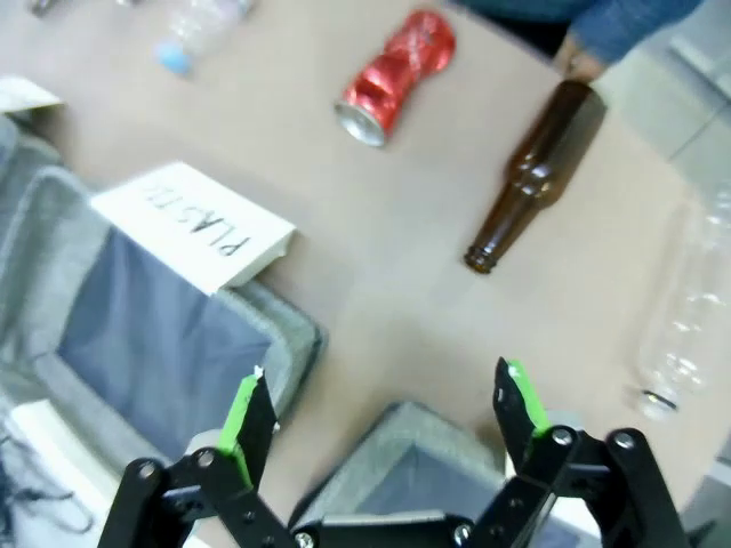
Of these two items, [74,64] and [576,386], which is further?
[74,64]

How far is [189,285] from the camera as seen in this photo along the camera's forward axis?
1.152ft

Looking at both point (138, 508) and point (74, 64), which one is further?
point (74, 64)

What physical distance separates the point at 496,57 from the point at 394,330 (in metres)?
0.28

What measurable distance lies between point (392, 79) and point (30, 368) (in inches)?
18.08

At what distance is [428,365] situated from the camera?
0.34 meters

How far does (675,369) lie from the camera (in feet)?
1.07

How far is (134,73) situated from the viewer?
0.37m

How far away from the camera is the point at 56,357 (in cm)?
35.0

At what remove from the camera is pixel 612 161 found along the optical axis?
343 millimetres

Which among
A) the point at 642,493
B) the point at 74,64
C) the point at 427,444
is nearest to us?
the point at 642,493

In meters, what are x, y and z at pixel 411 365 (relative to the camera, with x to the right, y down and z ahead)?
(0.039, 0.071, 0.342)

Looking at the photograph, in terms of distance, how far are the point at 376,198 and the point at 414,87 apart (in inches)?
4.49

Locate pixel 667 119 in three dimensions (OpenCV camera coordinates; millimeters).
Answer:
(1118, -601, 1167)

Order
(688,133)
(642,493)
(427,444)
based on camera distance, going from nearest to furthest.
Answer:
(642,493)
(427,444)
(688,133)

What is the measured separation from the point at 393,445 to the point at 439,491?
6.5cm

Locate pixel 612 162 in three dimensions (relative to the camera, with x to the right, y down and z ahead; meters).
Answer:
(0.239, -0.115, 0.343)

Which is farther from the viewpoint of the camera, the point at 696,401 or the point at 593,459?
the point at 696,401

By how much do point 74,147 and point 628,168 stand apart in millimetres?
590

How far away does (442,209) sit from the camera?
34.8 centimetres

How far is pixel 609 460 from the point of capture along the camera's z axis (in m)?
0.09

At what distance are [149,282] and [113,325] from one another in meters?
0.06

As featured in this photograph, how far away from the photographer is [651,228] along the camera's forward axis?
33.7 centimetres
